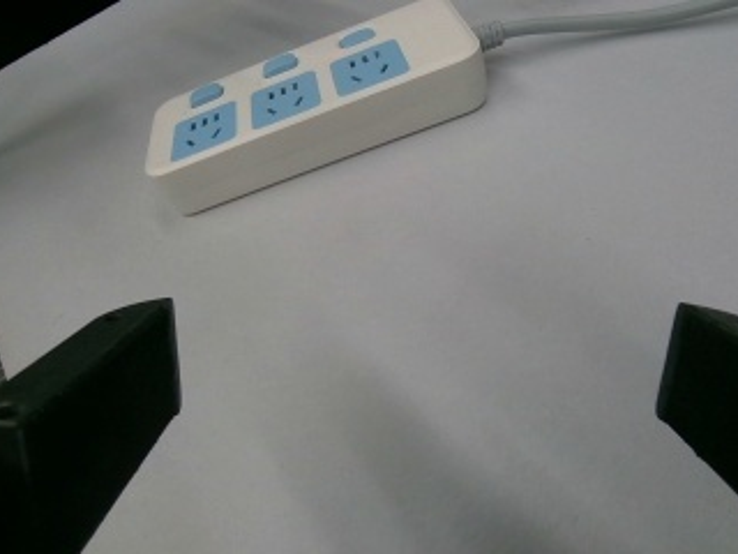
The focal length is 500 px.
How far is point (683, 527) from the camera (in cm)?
12.1
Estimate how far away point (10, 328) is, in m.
0.241
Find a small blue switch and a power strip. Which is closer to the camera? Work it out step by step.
Small blue switch: pixel (282, 63), depth ≈ 24.7 cm
Power strip: pixel (388, 77), depth ≈ 21.5 cm
Compare the depths: 21.5 < 24.7
Closer: power strip
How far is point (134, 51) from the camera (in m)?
0.388
